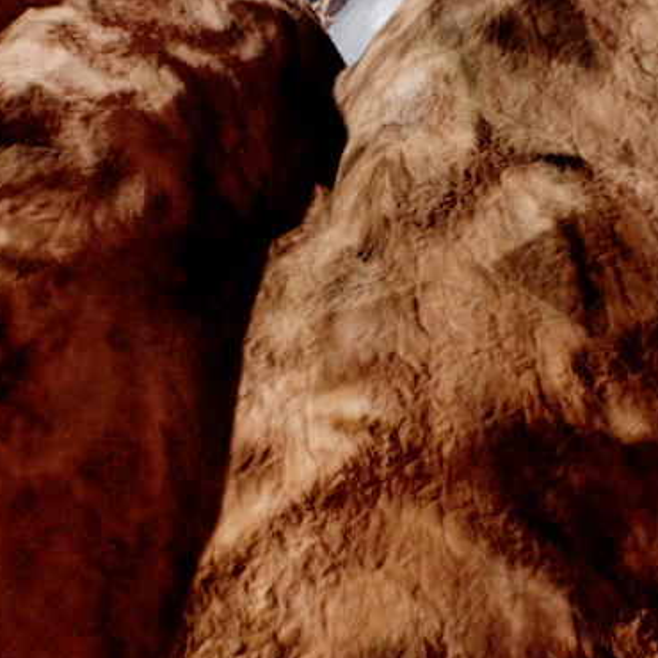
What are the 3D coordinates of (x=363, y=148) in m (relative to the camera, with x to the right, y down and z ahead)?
(0.27, -1.37, 4.16)

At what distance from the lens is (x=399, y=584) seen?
2.71 meters

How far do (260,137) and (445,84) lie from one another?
4.96 feet

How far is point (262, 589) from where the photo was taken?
2.67 m

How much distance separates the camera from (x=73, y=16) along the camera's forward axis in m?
3.69

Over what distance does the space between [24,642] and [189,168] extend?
242cm

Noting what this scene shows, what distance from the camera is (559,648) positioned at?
2685 millimetres

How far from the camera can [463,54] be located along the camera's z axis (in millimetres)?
4212

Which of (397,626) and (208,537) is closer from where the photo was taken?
(397,626)

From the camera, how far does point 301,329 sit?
3260mm

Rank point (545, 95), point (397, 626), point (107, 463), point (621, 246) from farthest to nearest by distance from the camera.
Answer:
point (545, 95) > point (621, 246) > point (107, 463) > point (397, 626)

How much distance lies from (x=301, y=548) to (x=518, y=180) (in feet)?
7.93

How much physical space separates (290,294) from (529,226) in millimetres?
1493

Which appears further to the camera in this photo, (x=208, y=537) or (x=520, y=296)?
(x=520, y=296)

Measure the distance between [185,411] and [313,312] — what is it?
2.74 ft

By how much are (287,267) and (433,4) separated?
118 inches

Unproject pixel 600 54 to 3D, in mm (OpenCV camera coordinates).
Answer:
(1973, -2002, 3681)

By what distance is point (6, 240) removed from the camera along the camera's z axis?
2.80 metres

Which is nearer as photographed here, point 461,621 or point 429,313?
point 461,621

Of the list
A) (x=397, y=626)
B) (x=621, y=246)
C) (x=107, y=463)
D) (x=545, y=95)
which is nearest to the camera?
(x=397, y=626)

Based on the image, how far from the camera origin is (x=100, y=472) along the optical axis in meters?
2.80

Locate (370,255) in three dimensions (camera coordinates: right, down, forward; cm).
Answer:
(28, -48, 354)

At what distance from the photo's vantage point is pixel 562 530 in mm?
2827
